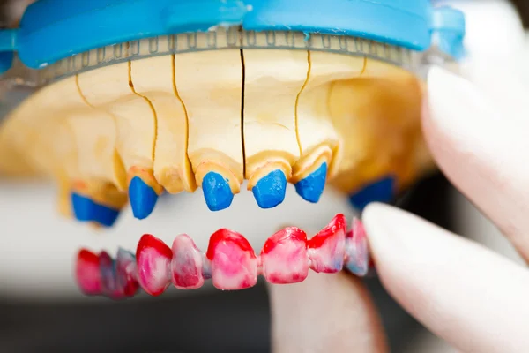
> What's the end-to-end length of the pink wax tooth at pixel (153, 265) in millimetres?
I'd put the pink wax tooth at pixel (153, 265) at 10 millimeters.
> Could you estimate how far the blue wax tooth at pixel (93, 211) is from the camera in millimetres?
168 millimeters from the camera.
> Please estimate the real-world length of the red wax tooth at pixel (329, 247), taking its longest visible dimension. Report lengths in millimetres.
I'd put the red wax tooth at pixel (329, 247) at 10 millimeters.
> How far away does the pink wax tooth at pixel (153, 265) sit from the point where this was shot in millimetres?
That's 144 millimeters.
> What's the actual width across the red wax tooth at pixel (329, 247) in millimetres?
About 6 millimeters.
